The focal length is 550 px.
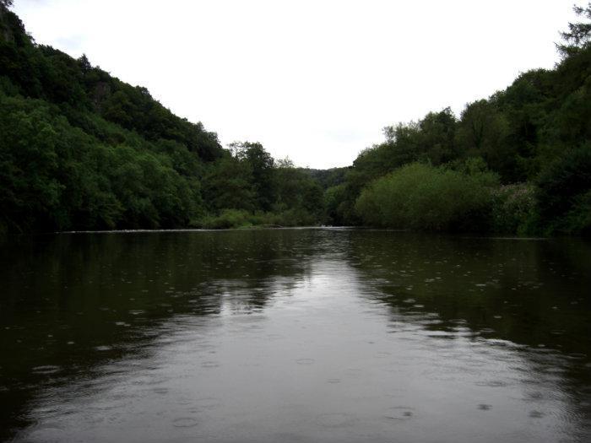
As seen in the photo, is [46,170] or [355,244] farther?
[46,170]

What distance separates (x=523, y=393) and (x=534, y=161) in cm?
6380

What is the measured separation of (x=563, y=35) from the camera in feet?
139

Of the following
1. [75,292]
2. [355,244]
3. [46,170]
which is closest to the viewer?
[75,292]

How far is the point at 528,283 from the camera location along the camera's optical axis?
48.8 feet

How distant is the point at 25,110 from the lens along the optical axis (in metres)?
65.0

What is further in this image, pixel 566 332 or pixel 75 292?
pixel 75 292

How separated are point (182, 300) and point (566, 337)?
7.43 m

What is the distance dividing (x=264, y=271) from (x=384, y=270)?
13.1 feet

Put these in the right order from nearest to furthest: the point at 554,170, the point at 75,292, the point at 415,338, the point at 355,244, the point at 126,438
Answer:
the point at 126,438, the point at 415,338, the point at 75,292, the point at 355,244, the point at 554,170

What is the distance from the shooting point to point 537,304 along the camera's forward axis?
11453 millimetres

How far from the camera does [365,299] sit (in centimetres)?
1204

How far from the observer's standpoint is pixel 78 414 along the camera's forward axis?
5.11 m

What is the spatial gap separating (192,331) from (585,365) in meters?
5.61

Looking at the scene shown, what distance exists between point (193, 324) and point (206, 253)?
59.0 feet

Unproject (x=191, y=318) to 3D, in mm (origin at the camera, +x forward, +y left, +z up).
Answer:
(9922, 1865, -1736)

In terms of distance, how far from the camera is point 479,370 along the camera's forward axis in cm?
666

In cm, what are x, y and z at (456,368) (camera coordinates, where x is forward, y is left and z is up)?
(674, -195, -178)

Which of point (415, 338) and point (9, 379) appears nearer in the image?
point (9, 379)

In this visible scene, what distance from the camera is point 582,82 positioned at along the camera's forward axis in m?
42.7

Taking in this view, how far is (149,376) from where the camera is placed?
20.7 feet

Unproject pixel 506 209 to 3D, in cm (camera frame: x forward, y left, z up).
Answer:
(5428, -2061, 116)

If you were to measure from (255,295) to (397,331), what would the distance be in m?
4.61
